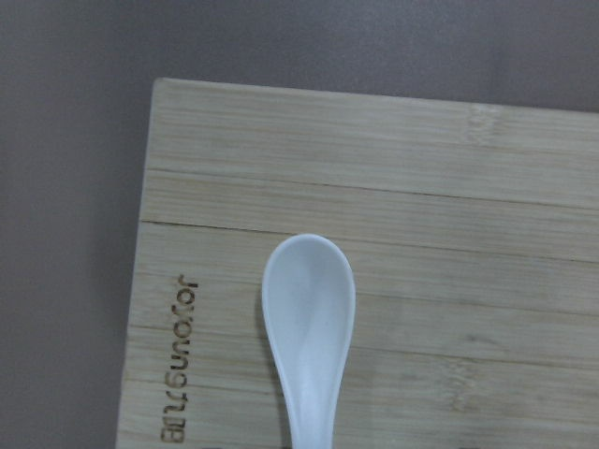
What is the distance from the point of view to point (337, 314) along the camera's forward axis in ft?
0.570

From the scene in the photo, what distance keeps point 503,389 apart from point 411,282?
5.8 centimetres

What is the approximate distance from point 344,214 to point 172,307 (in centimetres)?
8.3

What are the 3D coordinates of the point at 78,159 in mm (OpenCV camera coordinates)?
(-103, -30, 201)

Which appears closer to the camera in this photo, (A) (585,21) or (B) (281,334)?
(B) (281,334)

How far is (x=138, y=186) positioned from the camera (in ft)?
0.654

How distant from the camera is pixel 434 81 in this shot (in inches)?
7.90

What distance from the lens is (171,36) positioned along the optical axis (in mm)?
203

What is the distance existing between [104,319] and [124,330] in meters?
0.010

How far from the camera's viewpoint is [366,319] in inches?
7.18

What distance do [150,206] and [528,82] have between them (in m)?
0.180

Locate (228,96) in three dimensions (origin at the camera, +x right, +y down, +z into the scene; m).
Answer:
(-0.031, -0.055, 0.188)

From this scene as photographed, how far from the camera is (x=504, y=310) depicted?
181 millimetres

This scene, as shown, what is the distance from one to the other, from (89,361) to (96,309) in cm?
2.4

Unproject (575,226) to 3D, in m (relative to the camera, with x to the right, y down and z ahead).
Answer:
(0.116, 0.002, 0.182)

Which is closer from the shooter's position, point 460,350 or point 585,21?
point 460,350

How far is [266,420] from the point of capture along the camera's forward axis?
181 mm

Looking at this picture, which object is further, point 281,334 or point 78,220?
point 78,220

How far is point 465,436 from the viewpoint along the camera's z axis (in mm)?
180

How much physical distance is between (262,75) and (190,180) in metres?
0.061

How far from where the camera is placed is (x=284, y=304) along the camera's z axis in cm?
17.3
